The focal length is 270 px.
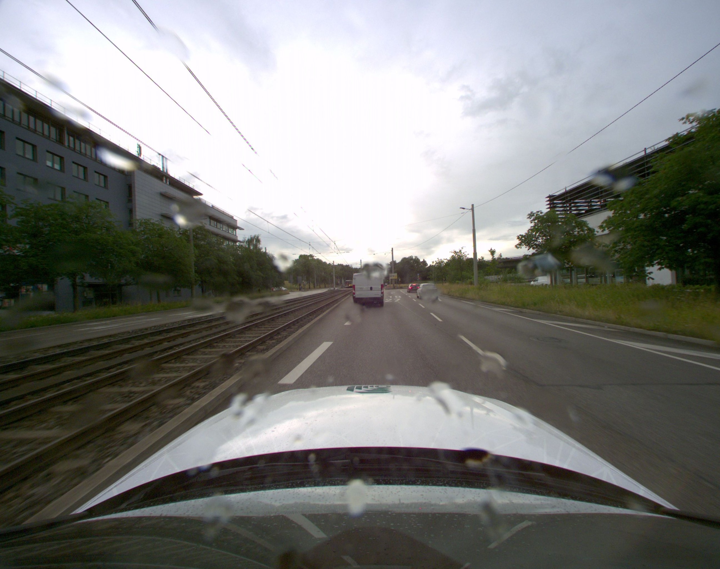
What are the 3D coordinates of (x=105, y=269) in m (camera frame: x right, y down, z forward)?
(-23.72, -1.19, 24.62)

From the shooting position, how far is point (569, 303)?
37.4 feet

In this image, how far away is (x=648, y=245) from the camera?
10309 millimetres

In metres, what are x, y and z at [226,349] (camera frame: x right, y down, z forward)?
(-3.44, 1.64, 6.70)

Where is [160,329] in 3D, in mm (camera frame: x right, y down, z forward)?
(-7683, 1746, 10123)

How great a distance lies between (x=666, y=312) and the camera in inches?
313

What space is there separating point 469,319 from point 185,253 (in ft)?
108

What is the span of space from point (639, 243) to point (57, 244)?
33.4 meters

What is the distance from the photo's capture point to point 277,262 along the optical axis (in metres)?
64.1

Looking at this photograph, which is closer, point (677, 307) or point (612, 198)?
point (677, 307)

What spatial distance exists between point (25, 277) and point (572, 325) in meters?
31.8

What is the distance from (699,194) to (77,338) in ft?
69.8

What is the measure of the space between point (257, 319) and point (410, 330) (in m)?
7.48

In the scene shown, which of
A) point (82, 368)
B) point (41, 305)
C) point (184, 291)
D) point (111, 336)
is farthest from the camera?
point (184, 291)

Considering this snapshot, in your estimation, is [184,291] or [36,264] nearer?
[36,264]

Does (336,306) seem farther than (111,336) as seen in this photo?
Yes

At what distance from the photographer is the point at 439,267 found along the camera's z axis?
49957 mm

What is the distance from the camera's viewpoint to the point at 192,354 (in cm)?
633

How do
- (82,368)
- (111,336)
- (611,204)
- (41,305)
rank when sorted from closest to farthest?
1. (82,368)
2. (111,336)
3. (611,204)
4. (41,305)

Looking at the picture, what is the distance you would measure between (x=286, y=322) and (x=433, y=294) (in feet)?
52.2

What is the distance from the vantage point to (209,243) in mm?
39172

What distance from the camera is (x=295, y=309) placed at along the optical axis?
17.0m

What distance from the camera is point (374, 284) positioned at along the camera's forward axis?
55.0ft
